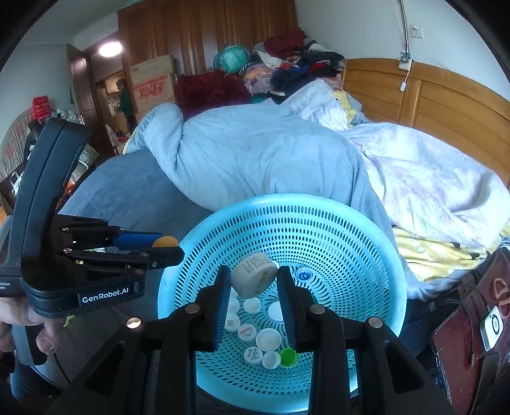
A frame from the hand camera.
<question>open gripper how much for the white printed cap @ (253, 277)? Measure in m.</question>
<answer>about 0.029m</answer>
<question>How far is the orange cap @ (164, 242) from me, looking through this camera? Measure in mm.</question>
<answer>about 184mm</answer>
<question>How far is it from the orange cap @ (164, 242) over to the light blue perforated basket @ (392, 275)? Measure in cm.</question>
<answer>about 29.6cm</answer>
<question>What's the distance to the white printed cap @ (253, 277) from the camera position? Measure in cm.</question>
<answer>about 10.8cm</answer>
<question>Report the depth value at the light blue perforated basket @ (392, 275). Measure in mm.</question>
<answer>about 218mm</answer>
